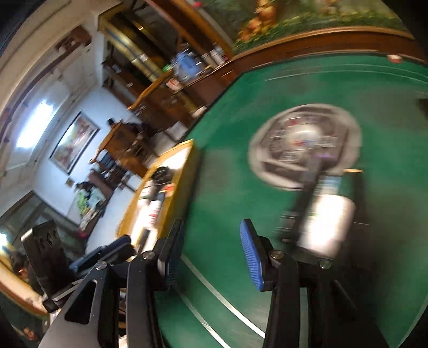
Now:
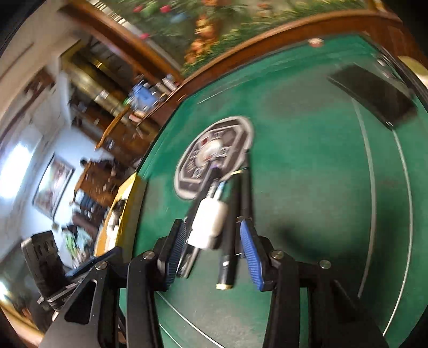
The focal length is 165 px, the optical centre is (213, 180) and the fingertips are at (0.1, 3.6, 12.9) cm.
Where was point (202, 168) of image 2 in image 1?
[296, 152]
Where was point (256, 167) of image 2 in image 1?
[371, 170]
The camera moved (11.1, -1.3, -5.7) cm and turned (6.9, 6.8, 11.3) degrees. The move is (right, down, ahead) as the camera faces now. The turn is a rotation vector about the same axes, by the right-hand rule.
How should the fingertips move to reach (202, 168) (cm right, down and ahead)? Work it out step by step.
Match in image 1: (296, 152)
Lens distortion: too large to triangulate
Depth ~ 29.9 cm
Right of the camera = (x - centre x) * depth / focal length = (202 - 213) * 29.9 / 165 = -2.0 cm
Down from the camera = (y - centre y) * depth / focal length = (168 - 180) * 29.9 / 165 = -2.2 cm
Offset = (right, down, depth) - fingertips = (-2.0, -2.2, 29.9) - (0.1, 3.6, 12.9) = (-2.1, -5.8, 17.0) cm
Between the fingers? no
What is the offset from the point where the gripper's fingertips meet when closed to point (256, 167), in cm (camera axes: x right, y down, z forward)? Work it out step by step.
Match in image 1: (371, 170)
Lens distortion: too large to triangulate
Depth ~ 21.4 cm
Right of the camera ~ 5.8 cm
Down from the camera ~ -1.7 cm
Offset = (right, down, depth) - fingertips = (5.8, -1.7, 21.4) - (0.1, 3.6, 12.9) = (5.7, -5.3, 8.5) cm
Between the fingers? no
